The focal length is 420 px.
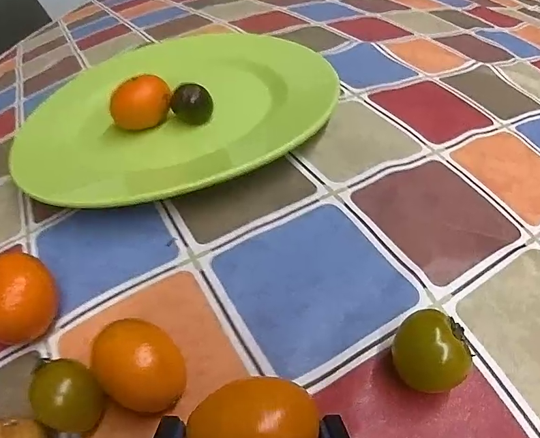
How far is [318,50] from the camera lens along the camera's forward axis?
348 millimetres

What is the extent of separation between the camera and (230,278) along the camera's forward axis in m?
0.175

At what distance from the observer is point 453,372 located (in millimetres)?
119

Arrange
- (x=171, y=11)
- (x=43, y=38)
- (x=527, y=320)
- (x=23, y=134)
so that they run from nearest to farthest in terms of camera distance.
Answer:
(x=527, y=320)
(x=23, y=134)
(x=171, y=11)
(x=43, y=38)

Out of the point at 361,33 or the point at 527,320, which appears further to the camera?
the point at 361,33

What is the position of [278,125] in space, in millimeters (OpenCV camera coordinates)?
(5, -53, 233)

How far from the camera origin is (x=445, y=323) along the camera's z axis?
0.126 m

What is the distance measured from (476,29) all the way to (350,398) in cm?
45.3

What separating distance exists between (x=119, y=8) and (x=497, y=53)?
0.535m

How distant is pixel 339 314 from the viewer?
15.9 cm

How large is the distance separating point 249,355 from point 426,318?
0.065 meters

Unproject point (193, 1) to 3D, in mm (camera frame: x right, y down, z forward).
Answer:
(-100, -314, 533)

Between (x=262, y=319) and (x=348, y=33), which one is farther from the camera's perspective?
(x=348, y=33)

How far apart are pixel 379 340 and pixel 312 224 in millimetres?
65

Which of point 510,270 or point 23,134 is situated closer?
point 510,270

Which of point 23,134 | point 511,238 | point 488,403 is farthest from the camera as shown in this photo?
point 23,134

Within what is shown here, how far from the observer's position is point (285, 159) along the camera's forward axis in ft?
0.762

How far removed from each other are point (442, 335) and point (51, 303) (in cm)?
14.9

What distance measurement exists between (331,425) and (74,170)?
0.201 metres

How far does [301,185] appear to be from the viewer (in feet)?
0.706

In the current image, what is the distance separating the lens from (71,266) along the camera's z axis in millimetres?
189

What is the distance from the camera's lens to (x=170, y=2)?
1.813 ft

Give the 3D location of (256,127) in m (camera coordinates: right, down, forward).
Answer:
(-0.008, -0.055, 0.244)
